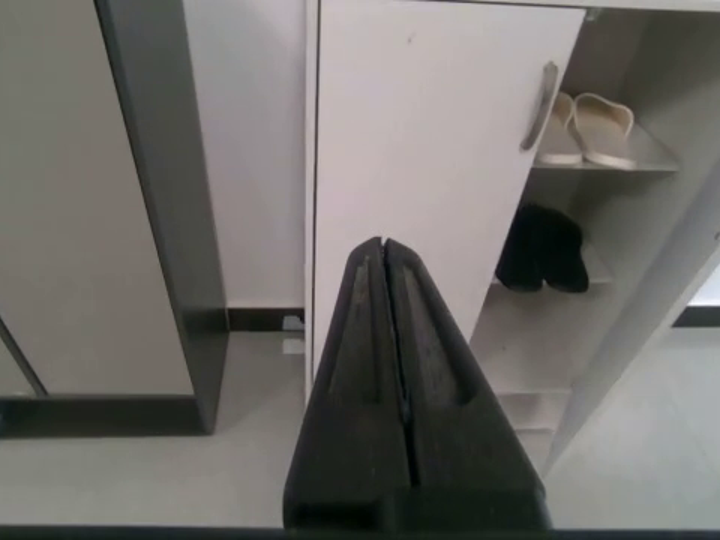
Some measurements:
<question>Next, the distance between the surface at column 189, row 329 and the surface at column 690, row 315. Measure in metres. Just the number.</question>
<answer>1.11</answer>
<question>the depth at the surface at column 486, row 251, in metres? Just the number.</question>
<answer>0.63</answer>
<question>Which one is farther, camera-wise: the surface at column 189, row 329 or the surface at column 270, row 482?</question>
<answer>surface at column 270, row 482</answer>
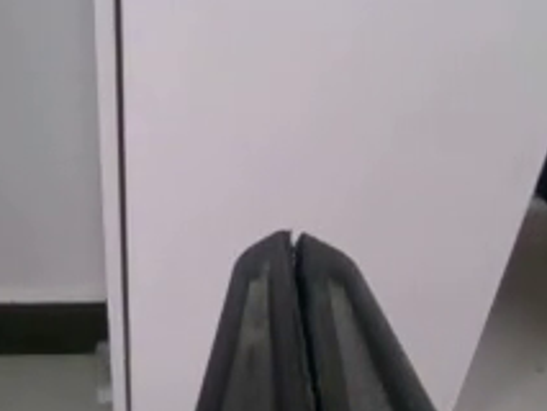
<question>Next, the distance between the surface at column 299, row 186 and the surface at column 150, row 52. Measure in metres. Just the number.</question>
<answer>0.11</answer>
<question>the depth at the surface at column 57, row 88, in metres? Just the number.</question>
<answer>0.69</answer>
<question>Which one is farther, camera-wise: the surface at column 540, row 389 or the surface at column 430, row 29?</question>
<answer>surface at column 540, row 389</answer>
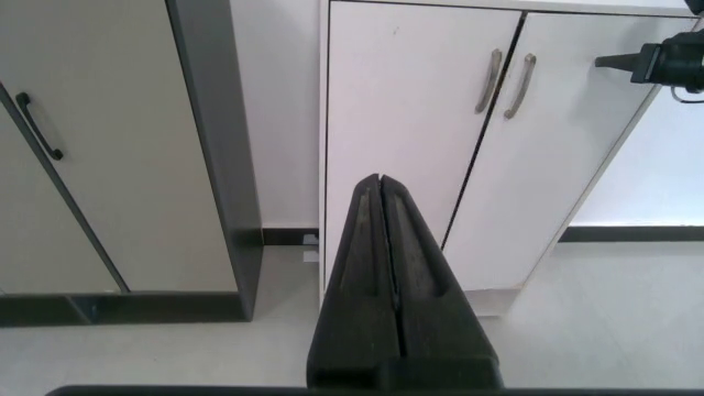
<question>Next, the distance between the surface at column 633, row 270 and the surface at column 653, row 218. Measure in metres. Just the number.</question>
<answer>0.19</answer>
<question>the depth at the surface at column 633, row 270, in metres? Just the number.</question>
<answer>1.08</answer>
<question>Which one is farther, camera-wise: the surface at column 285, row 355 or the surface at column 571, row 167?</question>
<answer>surface at column 285, row 355</answer>
